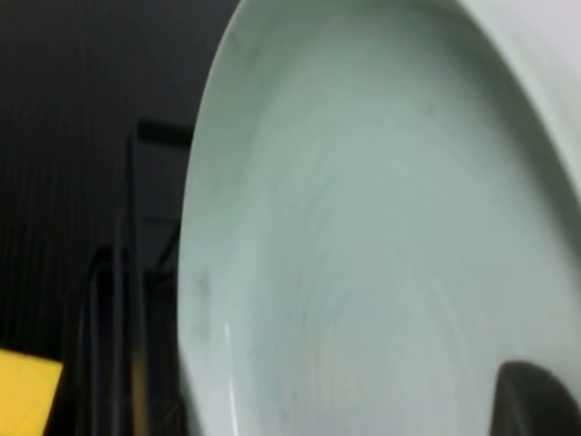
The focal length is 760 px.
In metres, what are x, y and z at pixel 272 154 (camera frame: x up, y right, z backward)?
(0.021, -0.006, -0.256)

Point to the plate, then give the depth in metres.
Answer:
(385, 261), 0.215 metres

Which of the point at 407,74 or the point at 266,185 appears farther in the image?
the point at 266,185

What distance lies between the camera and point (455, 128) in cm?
18.5

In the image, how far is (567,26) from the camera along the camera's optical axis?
503mm

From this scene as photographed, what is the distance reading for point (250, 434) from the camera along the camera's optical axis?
274mm

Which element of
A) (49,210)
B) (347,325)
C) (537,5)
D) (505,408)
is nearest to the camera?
(505,408)

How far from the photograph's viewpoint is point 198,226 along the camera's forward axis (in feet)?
0.914

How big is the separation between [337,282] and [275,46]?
7.4 centimetres

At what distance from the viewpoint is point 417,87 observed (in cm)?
19.2

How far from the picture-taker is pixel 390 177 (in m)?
0.209

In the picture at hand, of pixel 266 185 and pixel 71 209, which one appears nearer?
pixel 266 185

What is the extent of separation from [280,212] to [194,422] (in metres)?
0.088

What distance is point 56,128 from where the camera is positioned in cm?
37.1

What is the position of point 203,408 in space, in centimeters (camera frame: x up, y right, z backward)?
(-7.0, -3.2, -28.2)

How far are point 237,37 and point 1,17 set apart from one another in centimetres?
21.8

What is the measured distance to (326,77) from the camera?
221 millimetres

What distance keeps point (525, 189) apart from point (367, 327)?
0.074m
